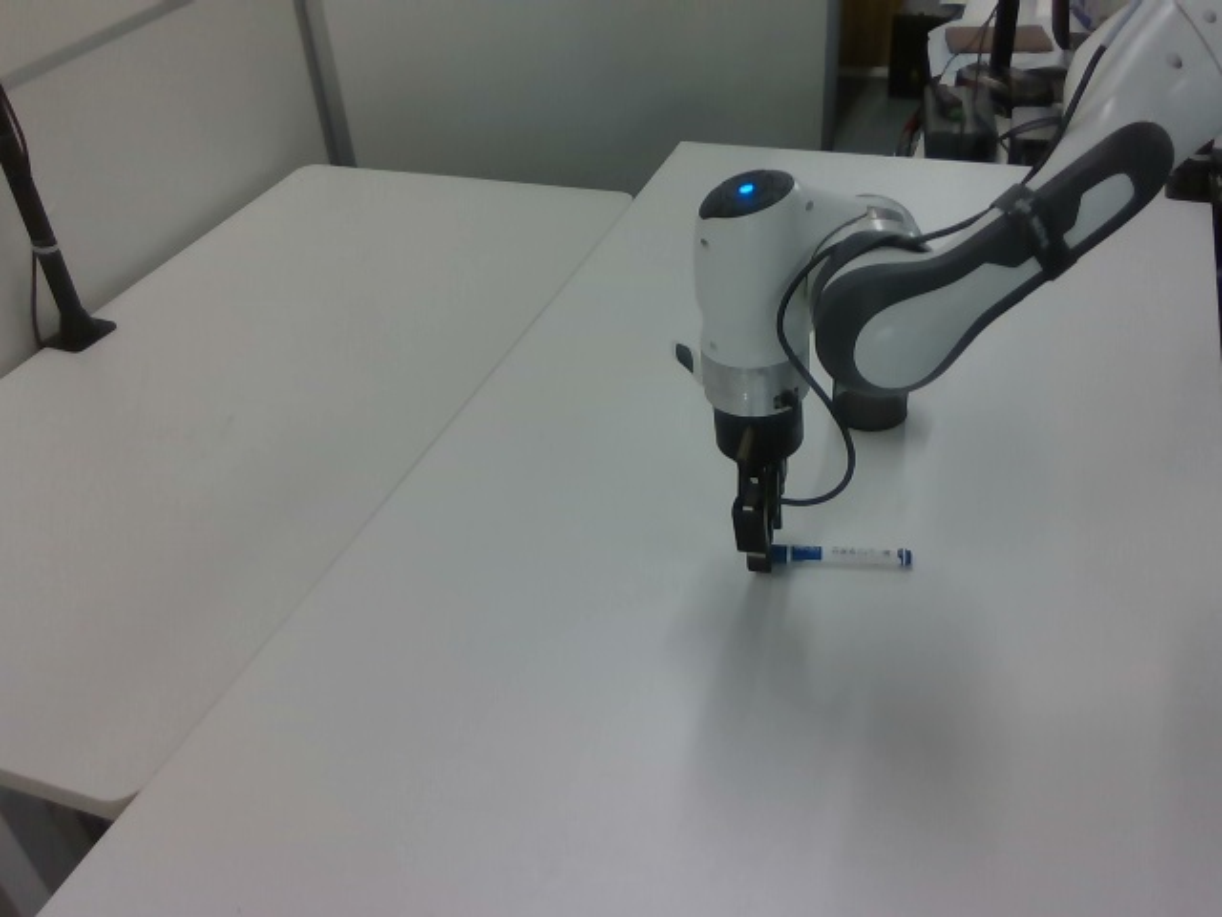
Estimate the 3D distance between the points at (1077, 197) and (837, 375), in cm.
19.3
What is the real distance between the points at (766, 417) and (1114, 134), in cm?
32.9
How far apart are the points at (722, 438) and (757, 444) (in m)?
0.032
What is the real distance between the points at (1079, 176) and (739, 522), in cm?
37.5
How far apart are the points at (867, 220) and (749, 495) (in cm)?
24.7
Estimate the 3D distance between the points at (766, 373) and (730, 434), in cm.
7.6
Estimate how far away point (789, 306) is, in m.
0.873
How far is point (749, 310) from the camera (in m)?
0.866
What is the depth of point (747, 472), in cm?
97.2
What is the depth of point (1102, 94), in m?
0.765
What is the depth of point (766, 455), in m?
0.958
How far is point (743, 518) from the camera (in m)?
0.965
